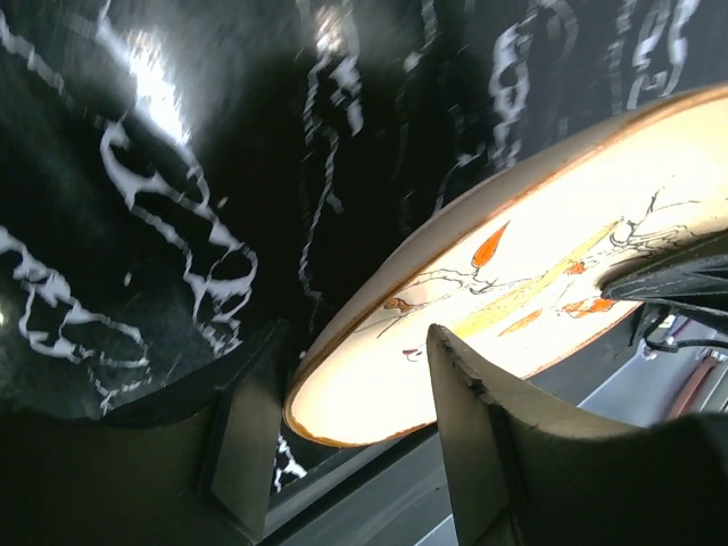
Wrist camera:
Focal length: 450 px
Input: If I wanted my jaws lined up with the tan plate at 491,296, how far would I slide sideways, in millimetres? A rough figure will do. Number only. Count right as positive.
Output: 53
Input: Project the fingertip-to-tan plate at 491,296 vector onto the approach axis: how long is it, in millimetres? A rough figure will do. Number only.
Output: 29
